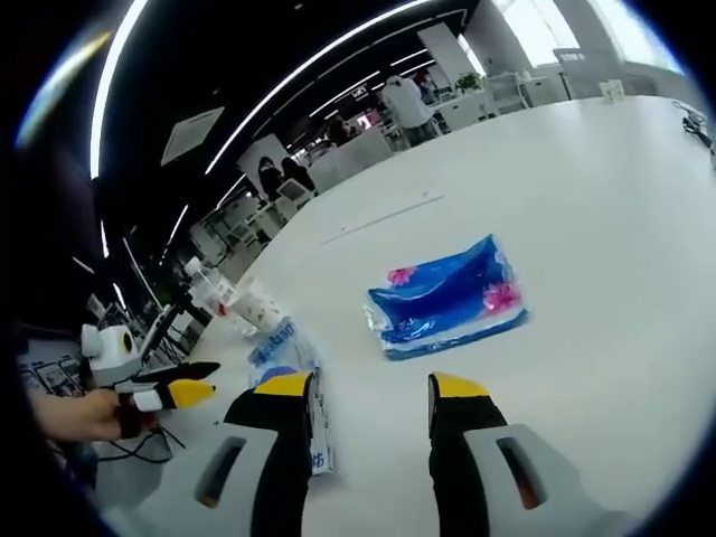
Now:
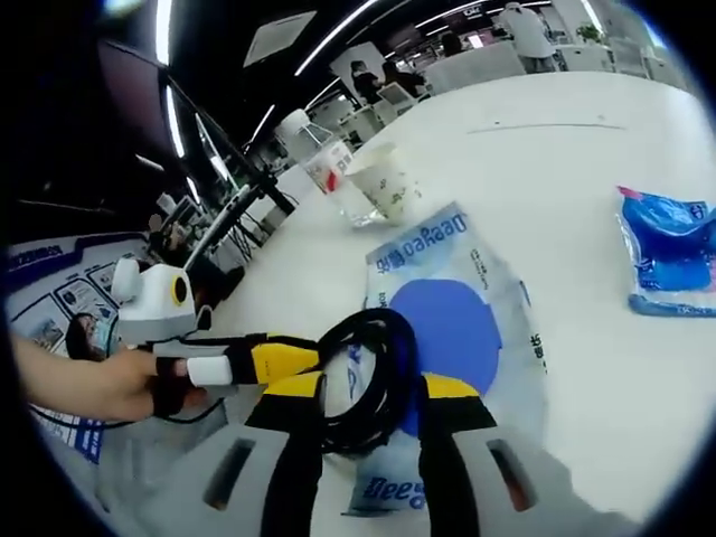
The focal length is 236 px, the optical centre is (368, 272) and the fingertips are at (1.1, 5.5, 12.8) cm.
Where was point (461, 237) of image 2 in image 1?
[291, 339]
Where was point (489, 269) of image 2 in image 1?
[301, 355]
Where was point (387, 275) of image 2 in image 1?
[259, 369]
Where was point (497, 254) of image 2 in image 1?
[308, 345]
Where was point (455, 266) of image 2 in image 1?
[288, 357]
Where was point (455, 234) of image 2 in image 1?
[289, 337]
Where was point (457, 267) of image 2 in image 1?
[288, 358]
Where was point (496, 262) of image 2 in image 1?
[305, 351]
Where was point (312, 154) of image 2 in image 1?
[206, 290]
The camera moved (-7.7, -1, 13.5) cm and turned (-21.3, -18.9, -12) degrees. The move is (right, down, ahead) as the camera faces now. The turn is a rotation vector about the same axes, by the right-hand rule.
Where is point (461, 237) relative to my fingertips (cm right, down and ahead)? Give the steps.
Match in image 1: (291, 339)
Lens distortion: too large to triangulate
Depth by eye ≈ 17.4 cm
Right of the camera ≈ 7.3 cm
Down from the camera ≈ -2.7 cm
From the fingertips = (right, down, depth) - fingertips = (7.3, -2.7, 17.4) - (1.1, 5.5, 12.8) = (6.2, -8.2, 4.6) cm
Would the fingertips close on that exact spot? no
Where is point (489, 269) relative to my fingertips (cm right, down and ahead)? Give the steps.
Match in image 1: (301, 355)
Lens distortion: too large to triangulate
Depth by eye ≈ 14.4 cm
Right of the camera ≈ 8.1 cm
Down from the camera ≈ -0.2 cm
From the fingertips = (right, down, depth) - fingertips = (8.1, -0.2, 14.4) - (1.1, 5.5, 12.8) = (7.0, -5.7, 1.6) cm
Would the fingertips close on that exact spot? no
